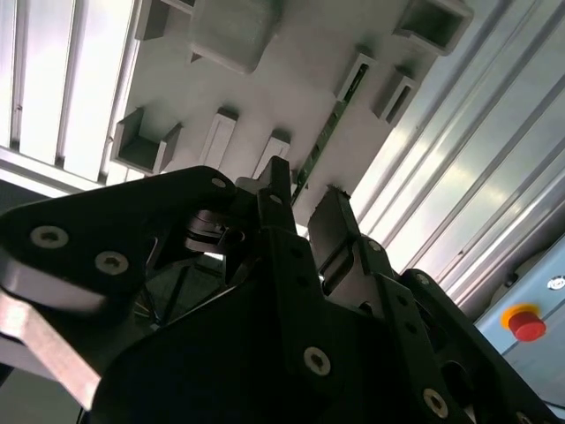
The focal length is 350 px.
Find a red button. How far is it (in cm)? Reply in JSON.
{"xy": [526, 327], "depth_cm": 33.0}
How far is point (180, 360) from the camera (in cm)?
6.0
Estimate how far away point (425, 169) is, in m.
0.314
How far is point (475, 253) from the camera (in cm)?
36.1
